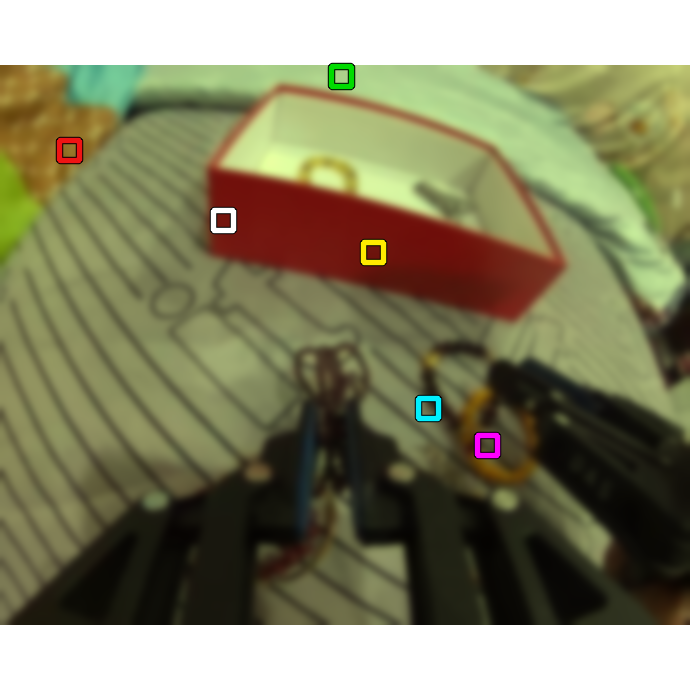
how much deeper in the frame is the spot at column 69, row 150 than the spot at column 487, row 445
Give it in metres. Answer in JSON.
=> {"value_m": 0.041}
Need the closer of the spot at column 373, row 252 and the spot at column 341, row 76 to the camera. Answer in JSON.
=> {"value": "spot at column 373, row 252"}
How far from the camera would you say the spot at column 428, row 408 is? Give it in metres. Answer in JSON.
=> {"value_m": 0.183}
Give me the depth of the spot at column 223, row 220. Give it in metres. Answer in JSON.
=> {"value_m": 0.171}
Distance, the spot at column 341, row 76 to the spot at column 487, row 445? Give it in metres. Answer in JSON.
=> {"value_m": 0.494}
